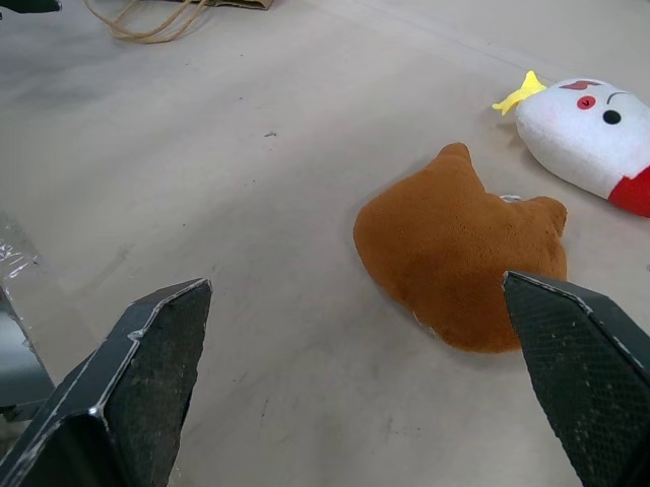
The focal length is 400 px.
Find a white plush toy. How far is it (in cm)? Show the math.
Position in the image: (583, 127)
Edge pixels: (562, 178), (610, 85)
Size in the image = √((610 - 562)² + (178 - 85)²) = 105 px
True size ≈ 5.3 cm
Depth = focal length × true size / size in the image = 400 × 5.3 / 105 = 20.2 cm
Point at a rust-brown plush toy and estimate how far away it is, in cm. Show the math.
Position in the image: (439, 240)
Edge pixels: (415, 315), (495, 196)
Size in the image = √((495 - 415)² + (315 - 196)²) = 143 px
True size ≈ 6.4 cm
Depth = focal length × true size / size in the image = 400 × 6.4 / 143 = 17.9 cm
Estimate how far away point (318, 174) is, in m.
0.240
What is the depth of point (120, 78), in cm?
31.6
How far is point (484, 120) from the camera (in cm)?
26.0
